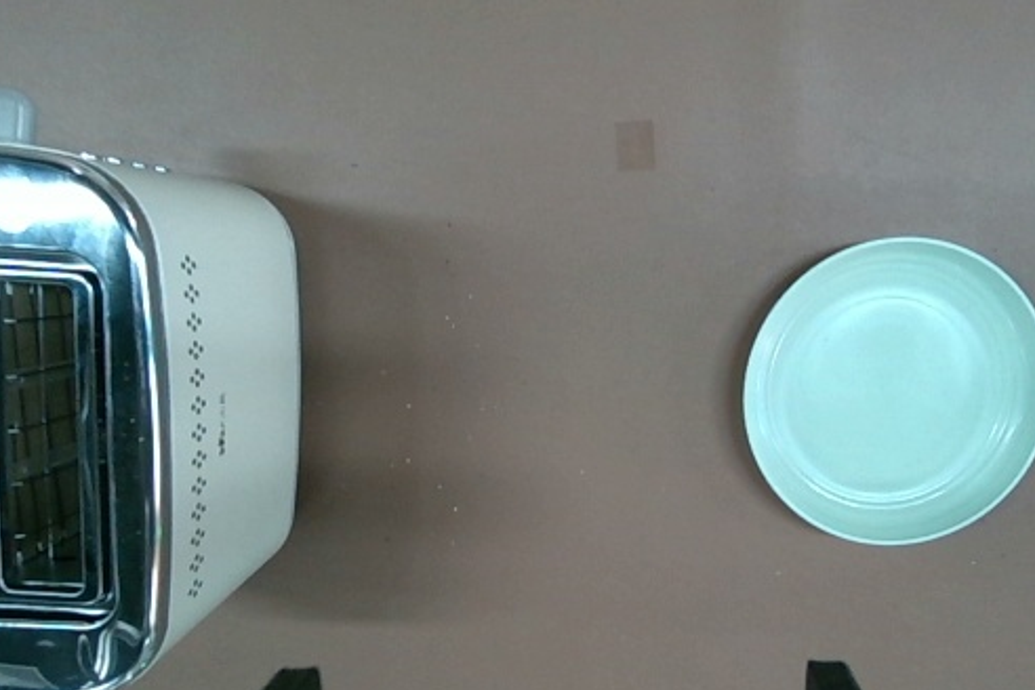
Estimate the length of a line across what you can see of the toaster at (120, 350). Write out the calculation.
Actual span ≈ 23.9 cm
Endpoints: (120, 160), (120, 684)
Apparent span = 684 - 160 = 524 px
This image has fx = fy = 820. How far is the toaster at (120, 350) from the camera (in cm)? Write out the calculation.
Distance from the camera = focal length * actual span / apparent span = 820 * 23.9 / 524 = 37.4 cm
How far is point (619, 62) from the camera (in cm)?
50.5
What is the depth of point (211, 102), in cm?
50.4
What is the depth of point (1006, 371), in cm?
52.8
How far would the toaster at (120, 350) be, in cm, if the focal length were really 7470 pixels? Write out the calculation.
Distance from the camera = focal length * actual span / apparent span = 7470 * 23.9 / 524 = 340.7 cm
